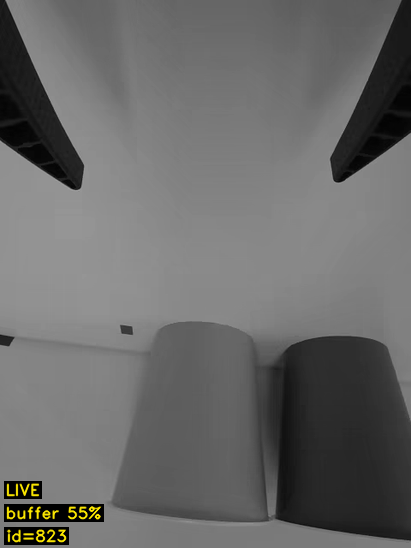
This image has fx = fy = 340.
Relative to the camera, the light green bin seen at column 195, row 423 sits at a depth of 39.8 centimetres.
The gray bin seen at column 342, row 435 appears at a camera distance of 40.2 centimetres.
